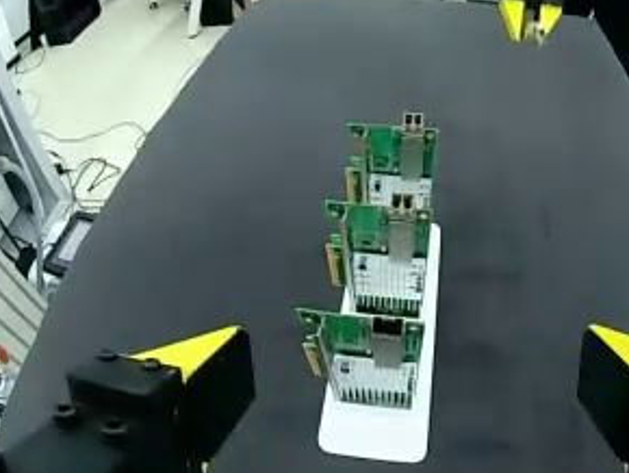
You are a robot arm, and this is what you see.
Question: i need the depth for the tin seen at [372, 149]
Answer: Can't see any tin.

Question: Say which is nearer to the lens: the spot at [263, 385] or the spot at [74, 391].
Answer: The spot at [74, 391].

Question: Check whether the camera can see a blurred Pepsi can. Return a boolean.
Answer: False

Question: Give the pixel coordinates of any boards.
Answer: [382, 250]

